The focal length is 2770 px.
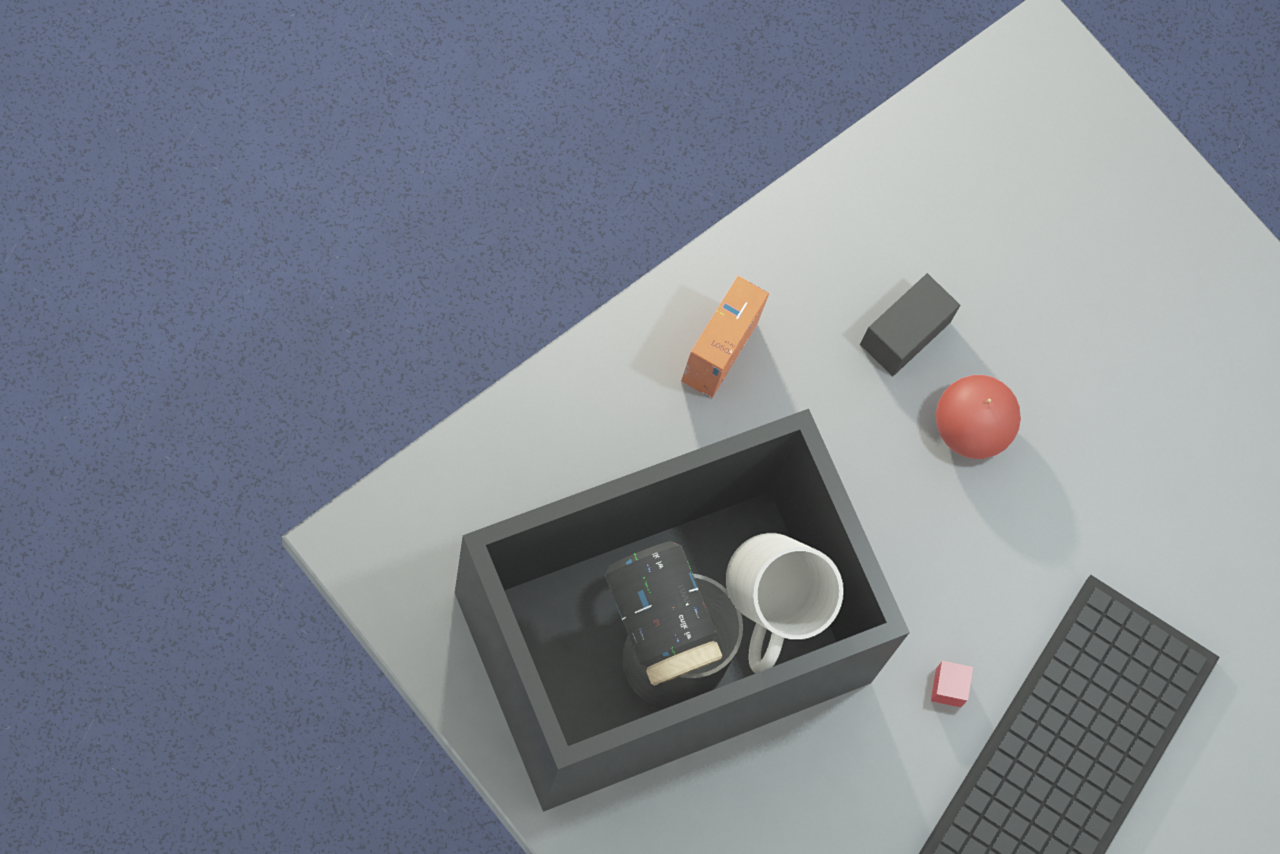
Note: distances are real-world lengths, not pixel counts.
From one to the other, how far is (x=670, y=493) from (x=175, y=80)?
115.0cm

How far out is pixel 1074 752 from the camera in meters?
2.328

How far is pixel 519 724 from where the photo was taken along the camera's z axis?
2234mm

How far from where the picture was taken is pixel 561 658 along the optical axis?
232.0 cm

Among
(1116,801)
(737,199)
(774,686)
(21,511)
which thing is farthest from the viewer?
(737,199)

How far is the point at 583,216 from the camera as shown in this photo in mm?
3153

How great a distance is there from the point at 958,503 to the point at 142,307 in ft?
3.532

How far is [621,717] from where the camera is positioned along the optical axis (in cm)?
230.9

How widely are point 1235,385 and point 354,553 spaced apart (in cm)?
79.5

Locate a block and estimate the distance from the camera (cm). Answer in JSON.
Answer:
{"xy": [951, 684], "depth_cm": 232.3}

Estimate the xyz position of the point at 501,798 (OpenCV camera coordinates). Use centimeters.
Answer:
(-11.4, 30.6, 228.0)

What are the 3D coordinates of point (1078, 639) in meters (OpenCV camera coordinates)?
(0.373, 0.181, 2.357)

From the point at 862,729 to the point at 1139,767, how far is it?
0.769 feet

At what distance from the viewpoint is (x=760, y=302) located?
7.762ft

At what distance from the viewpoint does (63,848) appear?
9.398 ft

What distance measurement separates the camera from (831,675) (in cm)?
222.4

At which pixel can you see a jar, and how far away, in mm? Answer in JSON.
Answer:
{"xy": [663, 612], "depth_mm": 2152}

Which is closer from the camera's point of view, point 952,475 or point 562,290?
point 952,475

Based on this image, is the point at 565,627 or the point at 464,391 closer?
the point at 565,627
